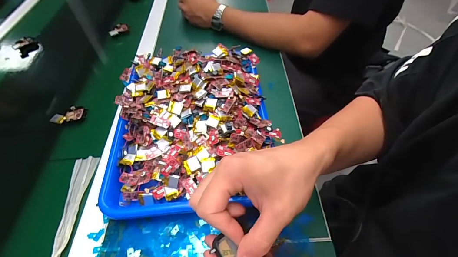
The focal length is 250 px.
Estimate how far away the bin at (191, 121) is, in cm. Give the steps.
Endpoints: (113, 139), (284, 139)
Physical size ≈ 29.7 cm
Size in the image = 284 - 113 = 171 px
Distance from the camera = focal length · physical size / size in the image = 250 · 29.7 / 171 = 43.4 cm
